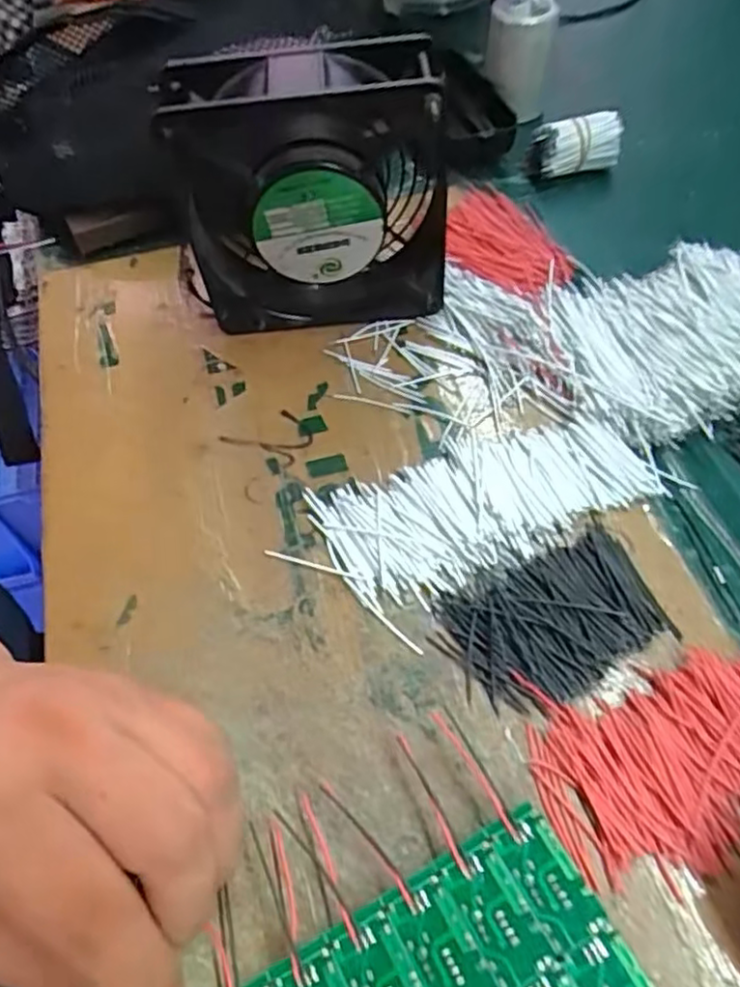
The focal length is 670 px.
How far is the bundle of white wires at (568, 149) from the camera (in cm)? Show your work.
Endpoints: (526, 154), (622, 137)
Real size ≈ 6.0 cm
Apparent size = √((622 - 526)² + (154 - 137)²) = 97 px
Depth = focal length × real size / apparent size = 670 × 6.0 / 97 = 41.4 cm
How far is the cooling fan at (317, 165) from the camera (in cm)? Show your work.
Endpoints: (298, 45), (298, 327)
Real size ≈ 13.4 cm
Apparent size = 327 - 45 = 282 px
Depth = focal length × real size / apparent size = 670 × 13.4 / 282 = 31.8 cm
